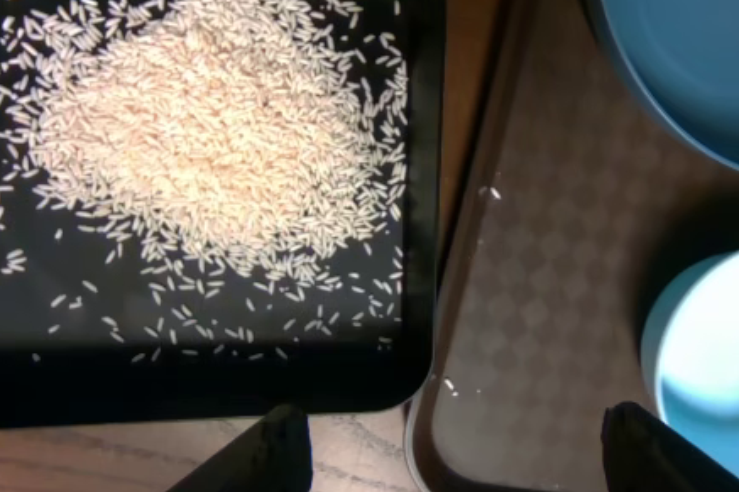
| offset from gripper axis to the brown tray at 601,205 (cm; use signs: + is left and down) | -7.4, 3.2 |
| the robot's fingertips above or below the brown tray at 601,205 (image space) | below |
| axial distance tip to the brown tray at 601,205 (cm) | 18.0 |
